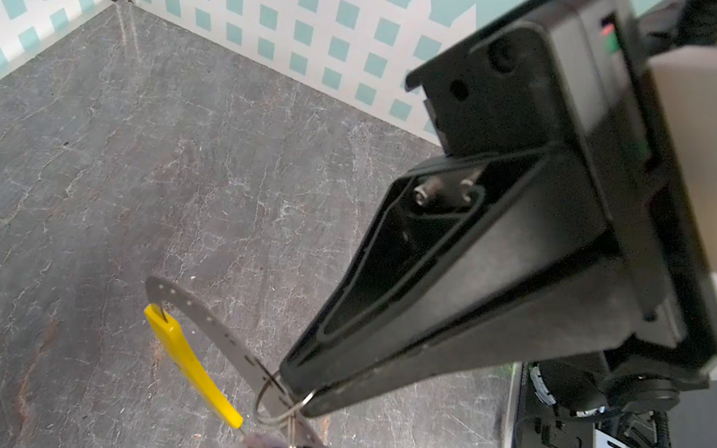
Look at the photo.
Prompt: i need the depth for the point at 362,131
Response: 589 millimeters

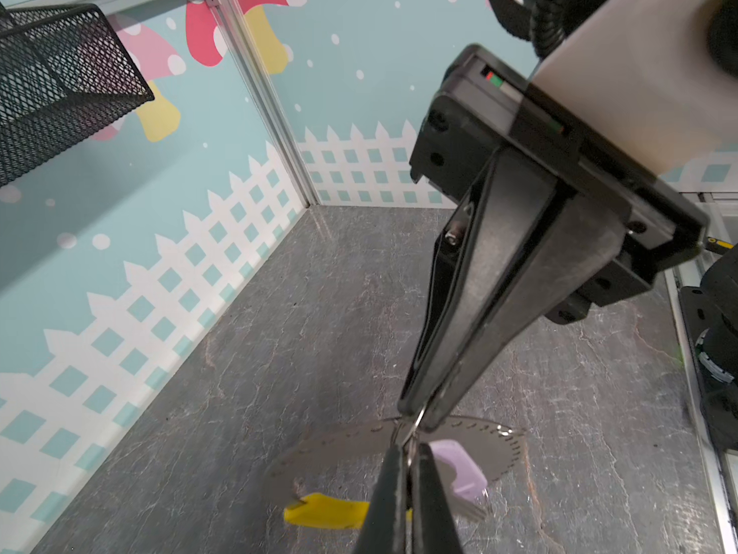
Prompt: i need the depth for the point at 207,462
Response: 463 millimeters

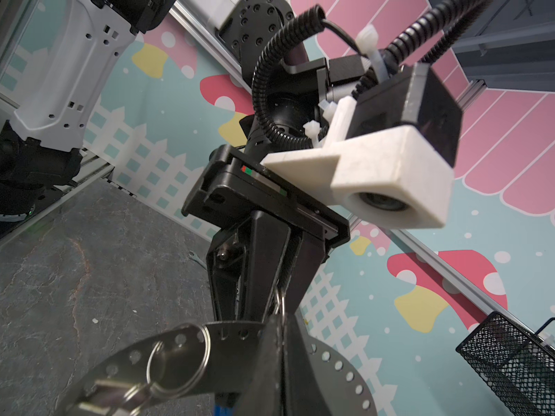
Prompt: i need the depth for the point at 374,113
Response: 78 millimeters

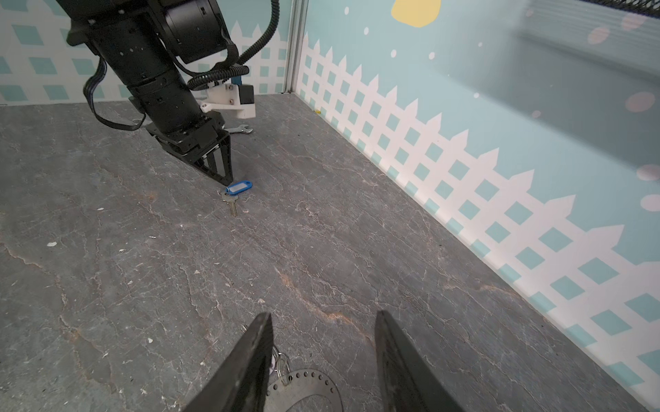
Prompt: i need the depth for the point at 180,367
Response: 226 millimeters

